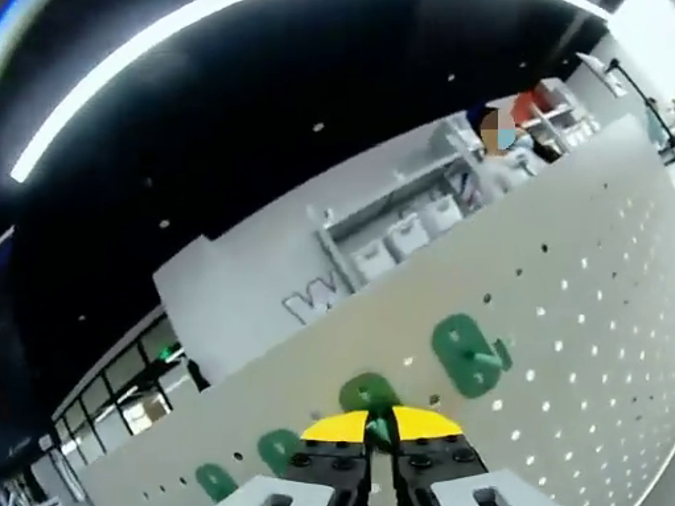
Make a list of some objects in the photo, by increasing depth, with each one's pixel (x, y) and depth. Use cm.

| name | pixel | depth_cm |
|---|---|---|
| white storage bin | [374, 259] | 207.7 |
| white storage bin | [408, 234] | 208.2 |
| white storage bin | [441, 214] | 213.5 |
| white shelf | [422, 179] | 239.1 |

